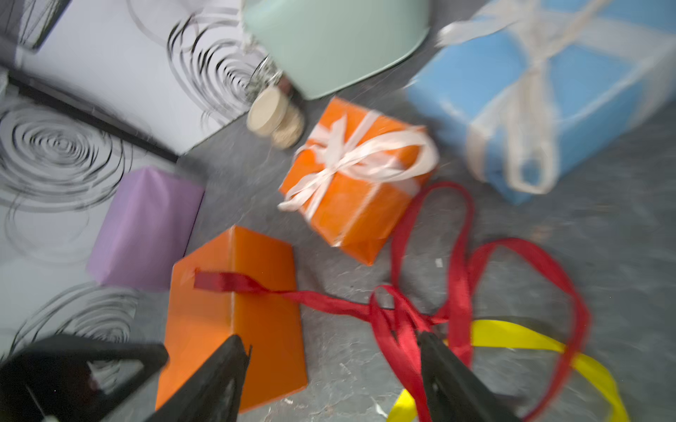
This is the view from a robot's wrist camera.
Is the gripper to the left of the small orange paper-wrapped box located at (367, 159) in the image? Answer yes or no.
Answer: yes
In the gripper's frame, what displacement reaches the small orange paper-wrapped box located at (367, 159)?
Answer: The gripper should go 3.4 centimeters right, 2.7 centimeters up and 16.6 centimeters forward.
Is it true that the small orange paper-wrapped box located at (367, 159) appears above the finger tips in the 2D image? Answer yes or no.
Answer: Yes.
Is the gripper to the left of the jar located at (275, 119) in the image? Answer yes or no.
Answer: no
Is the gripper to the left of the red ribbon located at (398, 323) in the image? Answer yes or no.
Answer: yes
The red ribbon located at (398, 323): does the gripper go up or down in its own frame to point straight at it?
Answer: To aim directly at the red ribbon located at (398, 323), the end effector must shift, in its own frame, down.
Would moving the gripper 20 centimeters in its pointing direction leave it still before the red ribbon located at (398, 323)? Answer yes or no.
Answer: no
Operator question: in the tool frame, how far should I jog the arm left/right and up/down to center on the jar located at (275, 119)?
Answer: To center the jar located at (275, 119) on the tool axis, the gripper moves 9.4 centimeters left and 4.0 centimeters up.
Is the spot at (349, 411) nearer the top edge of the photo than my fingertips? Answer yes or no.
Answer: No.
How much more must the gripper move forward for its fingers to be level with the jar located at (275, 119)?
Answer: 34.5 centimeters or so.
